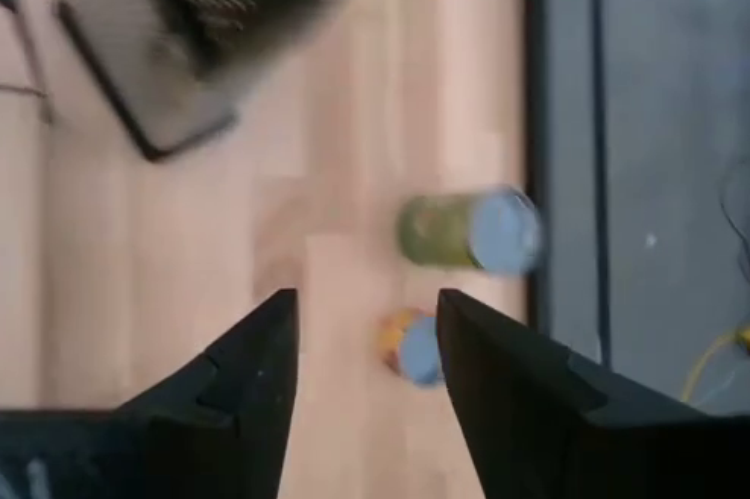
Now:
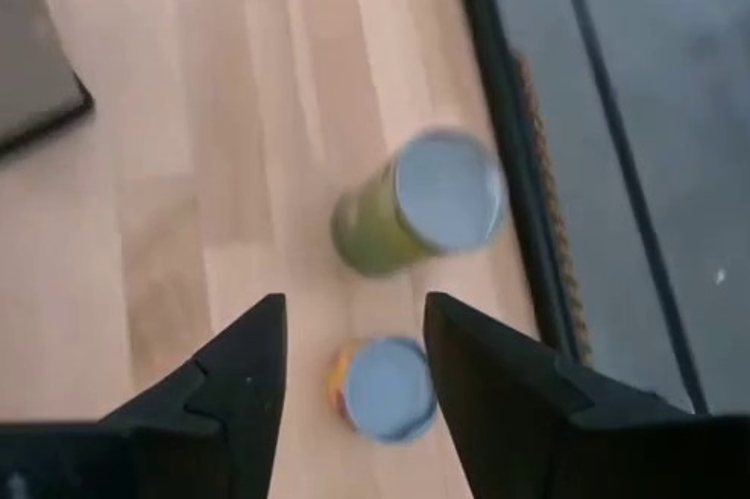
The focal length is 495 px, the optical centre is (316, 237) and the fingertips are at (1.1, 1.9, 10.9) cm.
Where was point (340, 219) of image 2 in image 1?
[407, 224]
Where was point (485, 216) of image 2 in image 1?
[516, 258]
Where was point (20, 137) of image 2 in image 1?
[187, 142]
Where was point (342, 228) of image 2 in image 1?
[408, 231]
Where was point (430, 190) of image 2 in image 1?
[491, 237]
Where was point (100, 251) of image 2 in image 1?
[236, 231]
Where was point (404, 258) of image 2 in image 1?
[452, 261]
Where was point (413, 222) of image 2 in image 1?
[478, 256]
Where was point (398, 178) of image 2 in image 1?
[474, 224]
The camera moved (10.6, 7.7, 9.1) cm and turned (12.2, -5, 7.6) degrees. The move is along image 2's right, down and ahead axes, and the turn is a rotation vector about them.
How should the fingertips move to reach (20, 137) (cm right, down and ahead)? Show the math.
Same point in image 1: (187, 142)
Lens distortion: small
With the camera's turn undone = (187, 142) rotated by (-12.2, 5, -7.6) degrees = (230, 263)
Disparity in x = 230 - 20 = 210 px
Pixels from centre = 230 - 316 = -86 px
Depth = (focal length * move right - pixels from centre * move ahead) / disparity = (495 * 10.6 - (-86) * 9.1) / 210 = (5247 - (-782.6)) / 210 = 6029.6 / 210 = 28.7 cm
Right of the camera ~ -17.3 cm
Down from the camera ~ -5.9 cm
Offset = (right, down, depth) - fingertips = (-17.3, -5.9, 28.7) - (1.1, 1.9, 10.9) = (-18.4, -7.8, 17.8) cm
Would the fingertips close on that exact spot? no
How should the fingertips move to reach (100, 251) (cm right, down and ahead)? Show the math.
Same point in image 1: (236, 231)
Lens distortion: small
With the camera's turn undone = (236, 231) rotated by (-12.2, 5, -7.6) degrees = (286, 345)
Disparity in x = 286 - 100 = 186 px
Pixels from centre = 286 - 316 = -30 px
Depth = (focal length * move right - pixels from centre * move ahead) / disparity = (495 * 10.6 - (-30) * 9.1) / 186 = (5247 - (-273)) / 186 = 5520 / 186 = 29.7 cm
Right of the camera = (x - centre x) * depth / focal length = (100 - 316) * 29.7 / 495 = -13.0 cm
Down from the camera = (y - centre y) * depth / focal length = (251 - 237) * 29.7 / 495 = 0.8 cm
Offset = (right, down, depth) - fingertips = (-13.0, 0.8, 29.7) - (1.1, 1.9, 10.9) = (-14.1, -1.1, 18.8) cm
Would the fingertips close on that exact spot? no
